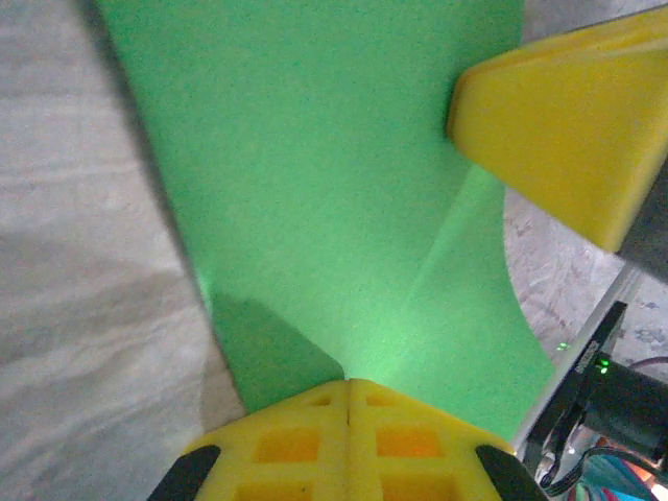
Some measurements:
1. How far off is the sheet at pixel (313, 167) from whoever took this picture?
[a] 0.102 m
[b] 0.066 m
b
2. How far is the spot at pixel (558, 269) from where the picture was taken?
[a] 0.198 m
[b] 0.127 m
a
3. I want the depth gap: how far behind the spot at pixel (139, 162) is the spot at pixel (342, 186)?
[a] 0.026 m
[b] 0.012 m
a
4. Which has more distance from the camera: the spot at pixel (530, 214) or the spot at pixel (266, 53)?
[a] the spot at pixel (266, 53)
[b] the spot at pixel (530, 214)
b
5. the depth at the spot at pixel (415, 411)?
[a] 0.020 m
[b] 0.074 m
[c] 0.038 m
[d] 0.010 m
b
